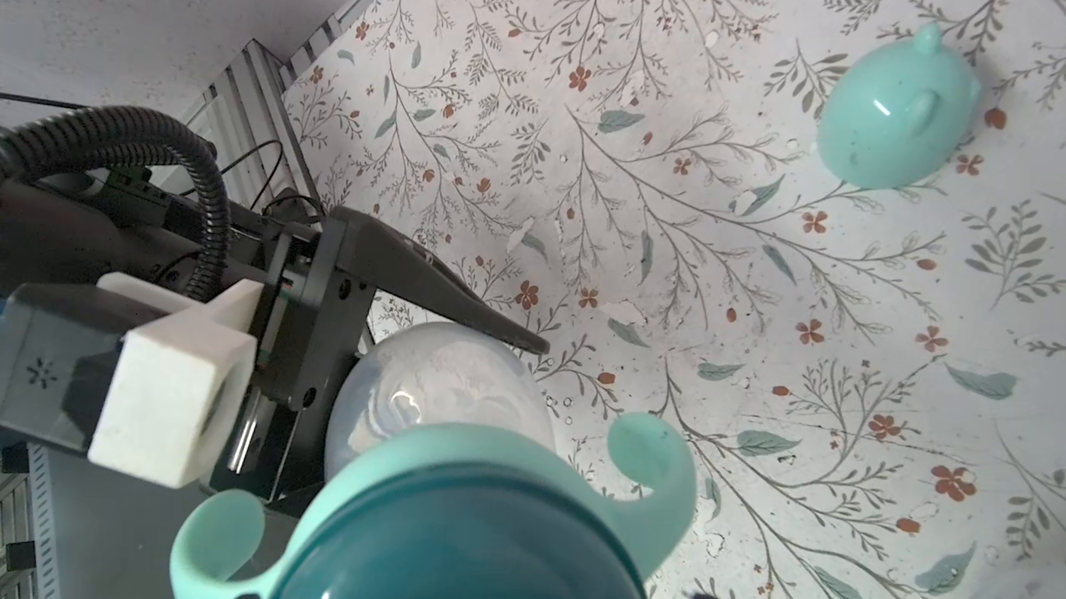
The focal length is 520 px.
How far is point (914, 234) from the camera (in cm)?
28.7
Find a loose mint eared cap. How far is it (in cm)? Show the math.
Location: (895, 116)
Edges: (853, 63), (940, 167)
Size in pixels = sqrt((940 - 853)^2 + (167 - 63)^2) = 136 px
Physical size ≈ 6.8 cm
Depth = focal length * physical size / size in pixels = 520 * 6.8 / 136 = 26.0 cm
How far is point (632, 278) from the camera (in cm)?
35.4
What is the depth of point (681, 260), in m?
0.341
